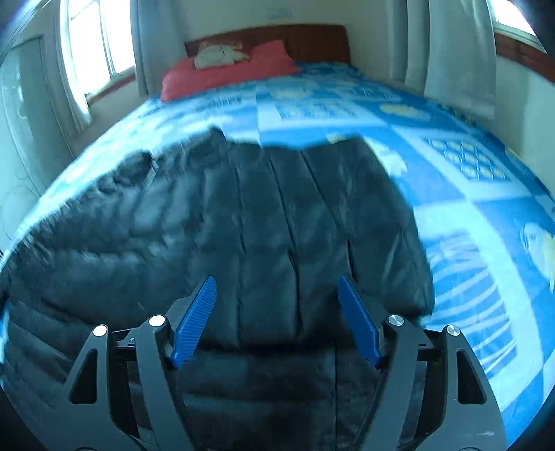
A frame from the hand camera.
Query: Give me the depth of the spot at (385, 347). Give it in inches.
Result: 2.4in
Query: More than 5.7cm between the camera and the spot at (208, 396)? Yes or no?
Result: yes
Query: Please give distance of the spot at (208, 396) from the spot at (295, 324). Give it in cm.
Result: 7.3cm
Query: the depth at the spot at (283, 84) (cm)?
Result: 73.6cm
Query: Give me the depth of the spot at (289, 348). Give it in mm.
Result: 112mm
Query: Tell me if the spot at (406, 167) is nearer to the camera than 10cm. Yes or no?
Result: no
